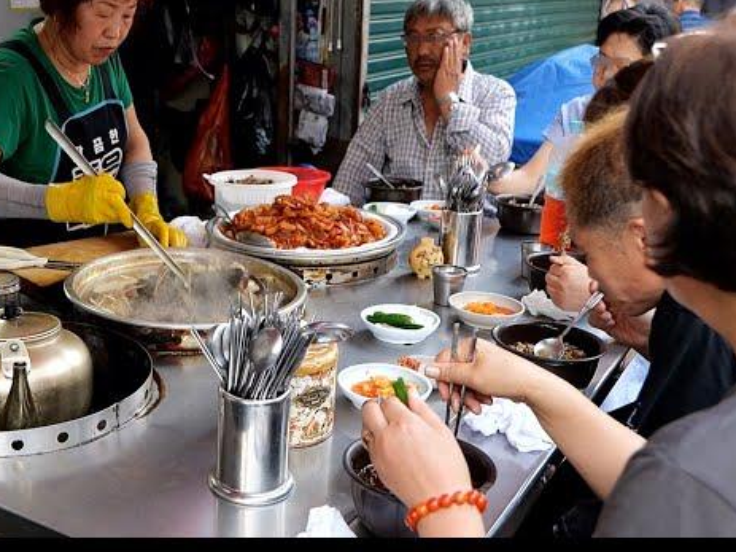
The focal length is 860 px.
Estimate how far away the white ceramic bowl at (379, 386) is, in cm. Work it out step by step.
Edges: (338, 389), (428, 378)
Physical size across the view ≈ 22.2 cm
Size in the image = √((428 - 338)² + (389 - 378)²) = 91 px
Distance = focal length × physical size / size in the image = 860 × 22.2 / 91 = 209.8 cm
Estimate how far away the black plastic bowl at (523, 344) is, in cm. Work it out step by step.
Edges: (496, 327), (592, 380)
Physical size across the view ≈ 29.7 cm
Size in the image = √((592 - 496)² + (380 - 327)²) = 110 px
Distance = focal length × physical size / size in the image = 860 × 29.7 / 110 = 232.2 cm
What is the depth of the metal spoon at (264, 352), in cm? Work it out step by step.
Edges: (266, 327), (266, 370)
Physical size across the view ≈ 8.0 cm
Size in the image = 370 - 327 = 43 px
Distance = focal length × physical size / size in the image = 860 × 8.0 / 43 = 160.0 cm
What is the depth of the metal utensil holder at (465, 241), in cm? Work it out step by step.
Edges: (468, 211), (468, 273)
Physical size across the view ≈ 21.3 cm
Size in the image = 273 - 211 = 62 px
Distance = focal length × physical size / size in the image = 860 × 21.3 / 62 = 295.5 cm
